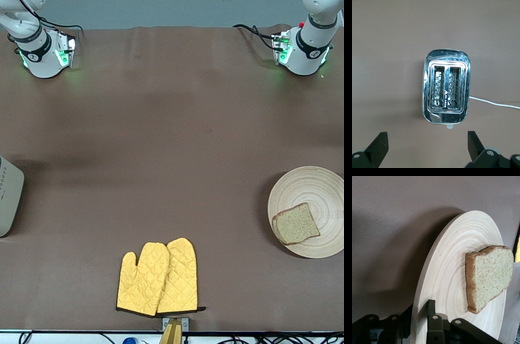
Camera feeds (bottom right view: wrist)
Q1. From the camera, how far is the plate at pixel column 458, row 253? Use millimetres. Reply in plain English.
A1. The range from the camera to the plate at pixel column 458, row 253 is 205 millimetres.

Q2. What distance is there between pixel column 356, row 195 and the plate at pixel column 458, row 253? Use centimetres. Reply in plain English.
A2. The Euclidean distance from pixel column 356, row 195 to the plate at pixel column 458, row 253 measures 14.4 centimetres.

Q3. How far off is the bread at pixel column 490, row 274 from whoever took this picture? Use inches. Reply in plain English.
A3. The bread at pixel column 490, row 274 sits 10.3 inches from the camera.

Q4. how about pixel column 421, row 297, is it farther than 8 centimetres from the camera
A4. Yes

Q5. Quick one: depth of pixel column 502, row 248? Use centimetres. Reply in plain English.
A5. Pixel column 502, row 248 appears at a camera distance of 27.0 centimetres.

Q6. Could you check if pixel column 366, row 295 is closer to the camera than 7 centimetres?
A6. No

